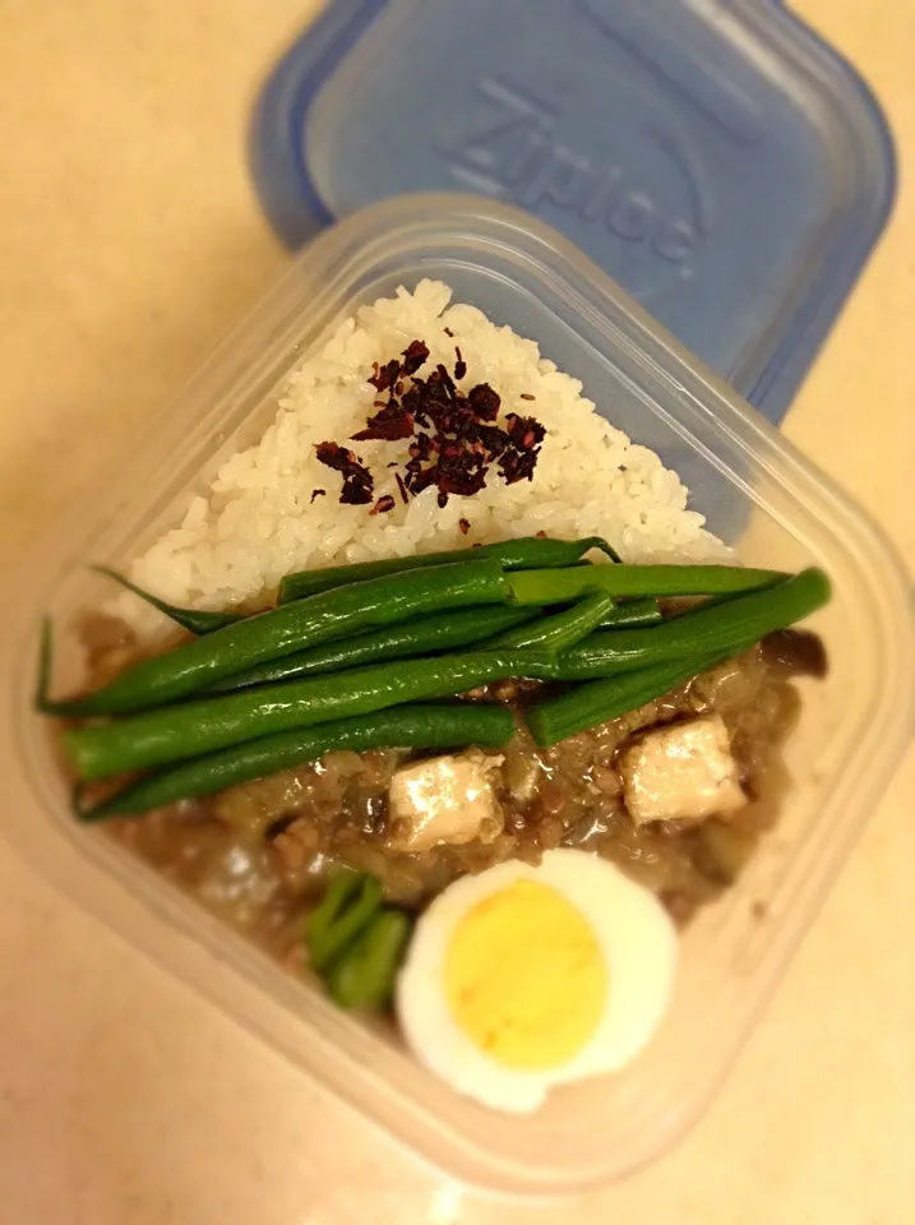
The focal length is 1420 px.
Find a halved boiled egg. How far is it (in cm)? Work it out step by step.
Location: (535, 978)
Opposite edges: (407, 1041), (665, 914)
Size in pixels = sqrt((665 - 407)^2 + (1041 - 914)^2) = 288 px
True size ≈ 5.0 cm
Distance from the camera = focal length * true size / size in pixels = 1420 * 5.0 / 288 = 24.7 cm
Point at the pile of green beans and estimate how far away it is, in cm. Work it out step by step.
Location: (412, 659)
Opposite edges: (68, 729), (827, 582)
Size in pixels = sqrt((827 - 68)^2 + (729 - 582)^2) = 773 px
True size ≈ 13.1 cm
Distance from the camera = focal length * true size / size in pixels = 1420 * 13.1 / 773 = 24.1 cm
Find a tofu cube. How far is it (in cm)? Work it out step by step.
Location: (682, 772)
Opposite edges: (623, 787), (734, 761)
Size in pixels = sqrt((734 - 623)^2 + (787 - 761)^2) = 114 px
True size ≈ 2.1 cm
Distance from the camera = focal length * true size / size in pixels = 1420 * 2.1 / 114 = 26.2 cm
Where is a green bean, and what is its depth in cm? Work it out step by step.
Location: (285, 708)
Opposite edges: (66, 754), (553, 659)
Size in pixels = sqrt((553 - 66)^2 + (754 - 659)^2) = 496 px
True size ≈ 8.0 cm
Distance from the camera = focal length * true size / size in pixels = 1420 * 8.0 / 496 = 22.9 cm
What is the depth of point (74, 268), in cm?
26.9
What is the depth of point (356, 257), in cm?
26.4
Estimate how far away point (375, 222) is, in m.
0.263
